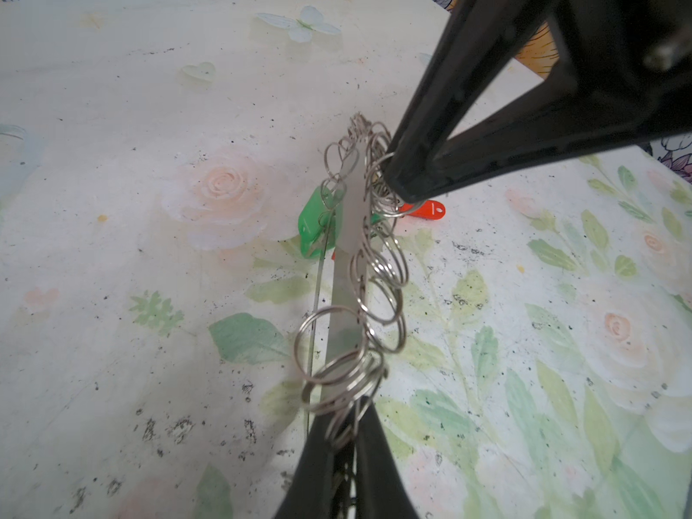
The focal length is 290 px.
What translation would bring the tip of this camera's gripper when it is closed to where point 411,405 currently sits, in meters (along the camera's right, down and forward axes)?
(0.043, 0.041, 0.099)

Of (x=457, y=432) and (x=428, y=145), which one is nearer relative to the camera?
(x=428, y=145)

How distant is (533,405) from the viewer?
21.2cm

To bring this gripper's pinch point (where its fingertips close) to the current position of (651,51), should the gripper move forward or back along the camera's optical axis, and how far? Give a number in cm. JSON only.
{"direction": "back", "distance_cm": 3.3}

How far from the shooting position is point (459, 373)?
21.2 cm

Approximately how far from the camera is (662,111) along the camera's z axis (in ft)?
0.23

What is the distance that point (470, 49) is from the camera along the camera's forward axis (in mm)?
65

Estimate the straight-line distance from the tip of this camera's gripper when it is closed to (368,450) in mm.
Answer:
24

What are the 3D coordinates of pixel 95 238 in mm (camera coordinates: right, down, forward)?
(-174, -14, 203)

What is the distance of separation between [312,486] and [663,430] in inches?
12.00

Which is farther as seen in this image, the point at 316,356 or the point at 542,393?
the point at 542,393

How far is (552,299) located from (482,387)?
0.12 meters

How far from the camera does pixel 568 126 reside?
0.263 ft

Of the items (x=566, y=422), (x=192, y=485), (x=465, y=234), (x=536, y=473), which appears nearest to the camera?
(x=192, y=485)

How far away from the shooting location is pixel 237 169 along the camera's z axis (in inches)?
10.17

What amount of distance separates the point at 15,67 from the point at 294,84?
0.26 m

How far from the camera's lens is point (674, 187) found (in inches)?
15.97

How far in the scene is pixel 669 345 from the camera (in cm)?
26.6

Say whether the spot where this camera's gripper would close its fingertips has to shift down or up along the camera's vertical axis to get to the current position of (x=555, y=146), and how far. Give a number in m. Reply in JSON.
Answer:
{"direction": "up", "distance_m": 0.078}

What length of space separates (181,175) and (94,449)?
18.1 cm

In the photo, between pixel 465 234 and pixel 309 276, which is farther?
pixel 465 234

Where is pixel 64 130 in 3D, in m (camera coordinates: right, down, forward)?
(-0.236, -0.101, 0.240)

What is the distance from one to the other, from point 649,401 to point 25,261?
460 mm

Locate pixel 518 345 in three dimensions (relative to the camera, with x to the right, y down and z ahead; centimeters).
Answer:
(13.7, 6.4, 23.3)

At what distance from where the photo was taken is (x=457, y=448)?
0.617ft

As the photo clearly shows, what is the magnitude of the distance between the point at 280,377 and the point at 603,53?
0.20 metres

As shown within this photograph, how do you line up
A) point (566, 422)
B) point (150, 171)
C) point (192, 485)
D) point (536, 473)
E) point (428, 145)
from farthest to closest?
point (150, 171) > point (566, 422) > point (536, 473) > point (192, 485) > point (428, 145)
